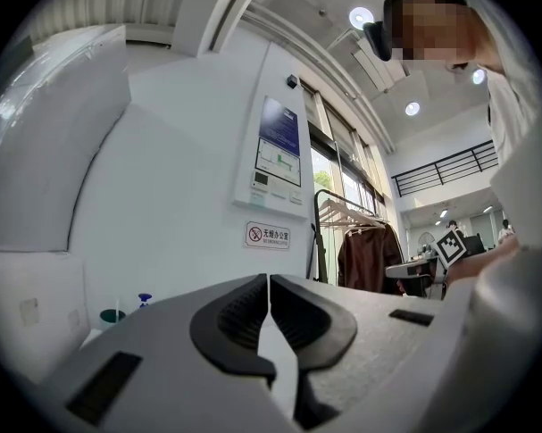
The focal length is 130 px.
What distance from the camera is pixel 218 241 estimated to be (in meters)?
0.507

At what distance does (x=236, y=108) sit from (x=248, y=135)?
242mm

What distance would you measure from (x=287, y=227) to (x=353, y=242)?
85.7 cm

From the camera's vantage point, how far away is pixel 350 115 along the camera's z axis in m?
2.909

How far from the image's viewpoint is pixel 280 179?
0.689m

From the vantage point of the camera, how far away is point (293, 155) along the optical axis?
2.588 feet

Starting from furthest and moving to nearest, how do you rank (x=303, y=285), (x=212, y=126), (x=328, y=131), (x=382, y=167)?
(x=382, y=167) → (x=328, y=131) → (x=212, y=126) → (x=303, y=285)

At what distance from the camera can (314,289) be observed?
0.244ft

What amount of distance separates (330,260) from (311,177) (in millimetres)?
886

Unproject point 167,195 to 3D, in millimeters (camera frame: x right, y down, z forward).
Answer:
(-385, -73, 420)

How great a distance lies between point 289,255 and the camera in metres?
0.689

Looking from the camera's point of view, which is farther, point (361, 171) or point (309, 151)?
point (361, 171)

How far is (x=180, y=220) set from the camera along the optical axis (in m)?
0.438

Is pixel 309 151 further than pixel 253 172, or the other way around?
pixel 309 151

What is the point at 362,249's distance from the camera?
3.519 feet

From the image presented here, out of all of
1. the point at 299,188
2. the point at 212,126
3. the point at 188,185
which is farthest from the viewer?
the point at 299,188

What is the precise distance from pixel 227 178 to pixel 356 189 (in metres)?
2.370

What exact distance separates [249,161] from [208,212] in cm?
30.5

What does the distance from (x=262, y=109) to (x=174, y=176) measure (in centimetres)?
69.7

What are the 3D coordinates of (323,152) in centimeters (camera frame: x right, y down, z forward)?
(77.5, -93.5, 176.8)

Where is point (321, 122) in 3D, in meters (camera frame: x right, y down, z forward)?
(0.967, -1.750, 2.106)

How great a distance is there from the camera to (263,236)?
628mm

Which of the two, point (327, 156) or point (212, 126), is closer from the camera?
point (212, 126)
